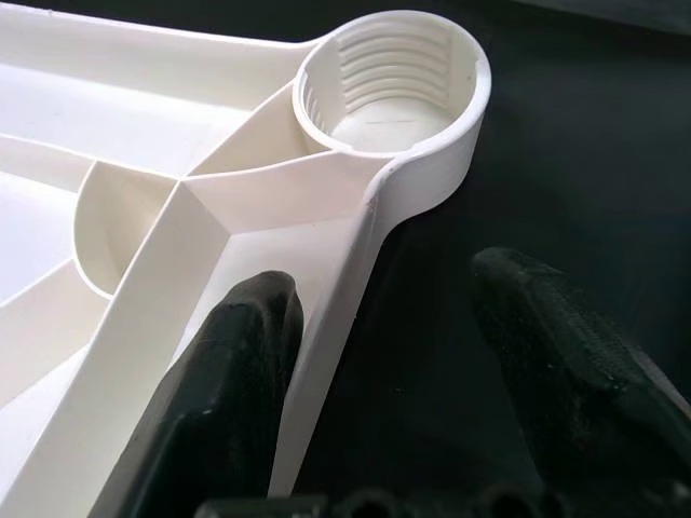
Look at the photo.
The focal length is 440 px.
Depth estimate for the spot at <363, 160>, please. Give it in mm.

119 mm

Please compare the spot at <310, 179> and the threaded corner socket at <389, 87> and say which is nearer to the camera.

the spot at <310, 179>

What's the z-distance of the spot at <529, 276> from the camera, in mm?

79 mm

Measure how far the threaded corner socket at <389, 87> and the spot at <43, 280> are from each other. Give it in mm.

130 mm

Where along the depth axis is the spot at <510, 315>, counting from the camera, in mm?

79 mm

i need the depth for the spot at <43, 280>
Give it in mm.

129 mm

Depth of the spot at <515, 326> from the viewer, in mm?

76 mm

